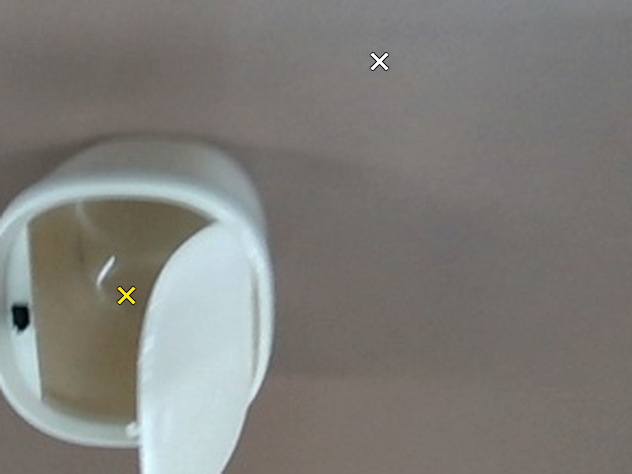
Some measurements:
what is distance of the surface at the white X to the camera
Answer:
Somewhere near 48.1cm.
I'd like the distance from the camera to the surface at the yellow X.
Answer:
It's about 48.5cm away.
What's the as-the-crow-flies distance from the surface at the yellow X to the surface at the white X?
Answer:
About 20.0cm apart.
